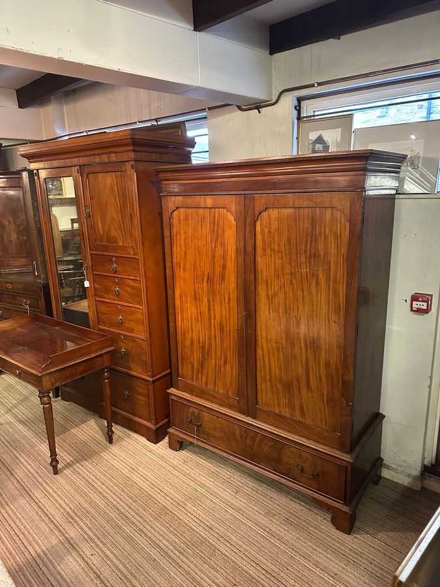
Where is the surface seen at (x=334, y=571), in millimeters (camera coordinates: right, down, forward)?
(488, 1181, 1712)

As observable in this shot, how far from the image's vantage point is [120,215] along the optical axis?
238 centimetres

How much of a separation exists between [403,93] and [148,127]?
6.24 feet

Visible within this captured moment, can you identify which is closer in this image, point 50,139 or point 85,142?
point 85,142

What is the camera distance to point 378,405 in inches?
86.7

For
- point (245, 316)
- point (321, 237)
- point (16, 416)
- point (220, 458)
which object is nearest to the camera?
point (321, 237)

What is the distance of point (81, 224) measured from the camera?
2.62 meters

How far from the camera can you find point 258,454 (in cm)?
214

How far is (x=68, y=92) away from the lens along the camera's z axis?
377cm

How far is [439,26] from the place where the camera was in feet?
5.78

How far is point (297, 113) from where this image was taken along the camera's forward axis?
91.8 inches

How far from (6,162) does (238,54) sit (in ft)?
12.3

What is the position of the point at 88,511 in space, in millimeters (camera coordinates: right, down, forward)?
(-677, 1127, 2078)

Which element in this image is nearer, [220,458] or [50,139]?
[220,458]

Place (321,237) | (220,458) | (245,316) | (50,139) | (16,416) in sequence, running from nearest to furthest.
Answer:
(321,237) < (245,316) < (220,458) < (16,416) < (50,139)

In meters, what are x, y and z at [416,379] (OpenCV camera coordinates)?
(1.03, 0.45, 2.11)

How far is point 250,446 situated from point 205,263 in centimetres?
101

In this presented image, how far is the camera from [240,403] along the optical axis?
7.10 feet

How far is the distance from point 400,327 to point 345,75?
1.33 metres

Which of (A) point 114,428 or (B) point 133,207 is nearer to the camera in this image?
(B) point 133,207

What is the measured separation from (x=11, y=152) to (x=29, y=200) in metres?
2.05

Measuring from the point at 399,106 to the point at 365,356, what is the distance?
125 centimetres

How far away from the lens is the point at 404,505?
207 centimetres
